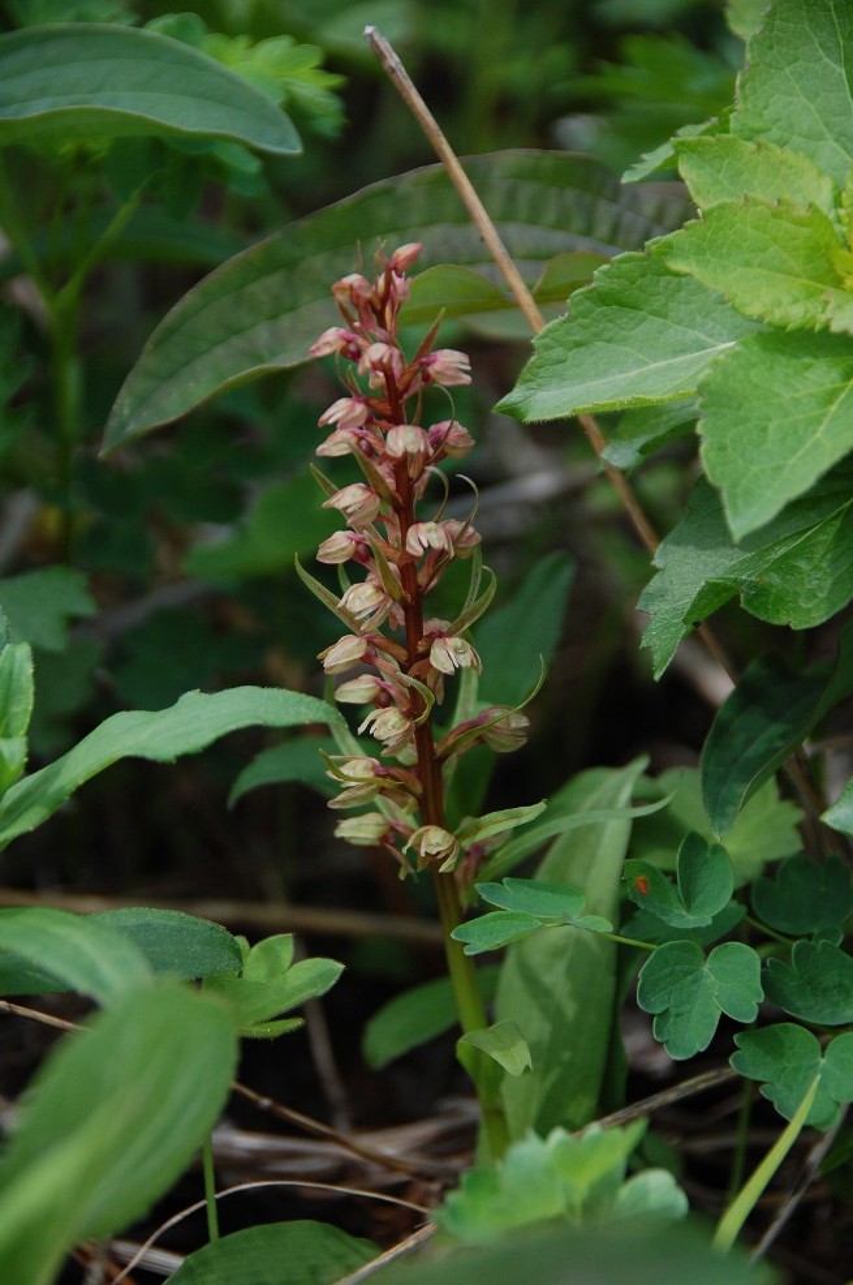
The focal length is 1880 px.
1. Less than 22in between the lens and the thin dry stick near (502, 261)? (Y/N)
Y
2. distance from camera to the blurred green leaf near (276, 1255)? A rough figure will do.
25cm
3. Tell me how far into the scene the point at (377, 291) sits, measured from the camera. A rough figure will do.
25cm
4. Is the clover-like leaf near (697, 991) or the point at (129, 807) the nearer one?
the clover-like leaf near (697, 991)
